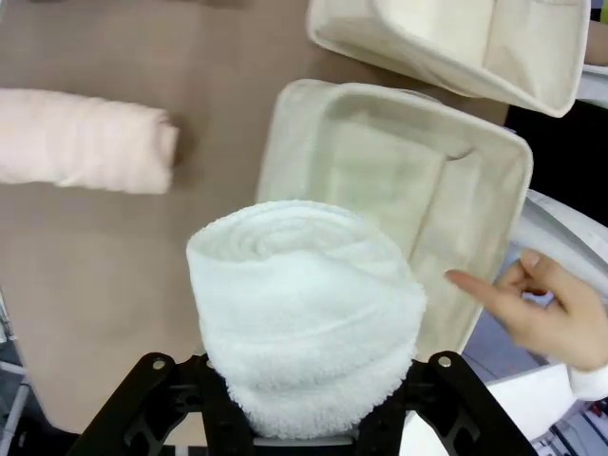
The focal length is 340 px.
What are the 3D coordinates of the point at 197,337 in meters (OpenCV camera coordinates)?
(-0.130, 0.125, 0.391)

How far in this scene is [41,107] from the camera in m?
0.205

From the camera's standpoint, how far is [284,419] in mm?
89

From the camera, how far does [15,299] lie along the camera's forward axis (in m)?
0.308

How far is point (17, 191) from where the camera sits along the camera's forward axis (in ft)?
0.871

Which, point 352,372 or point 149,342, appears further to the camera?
point 149,342

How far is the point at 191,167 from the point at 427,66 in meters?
0.224

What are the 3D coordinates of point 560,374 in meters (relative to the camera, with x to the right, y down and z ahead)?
(0.815, 0.448, 0.818)

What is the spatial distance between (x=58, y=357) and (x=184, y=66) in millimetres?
393

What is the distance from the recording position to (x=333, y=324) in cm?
9.0

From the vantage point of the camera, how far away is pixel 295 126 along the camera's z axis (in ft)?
0.801

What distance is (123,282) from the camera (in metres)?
0.339

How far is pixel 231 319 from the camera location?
0.307 ft

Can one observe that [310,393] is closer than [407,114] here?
Yes

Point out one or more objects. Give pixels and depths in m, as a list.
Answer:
- white towel [309, 304]: 0.091 m

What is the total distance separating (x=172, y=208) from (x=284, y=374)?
27.1 centimetres

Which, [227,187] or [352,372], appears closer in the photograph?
[352,372]

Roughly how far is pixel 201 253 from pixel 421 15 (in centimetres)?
33.7
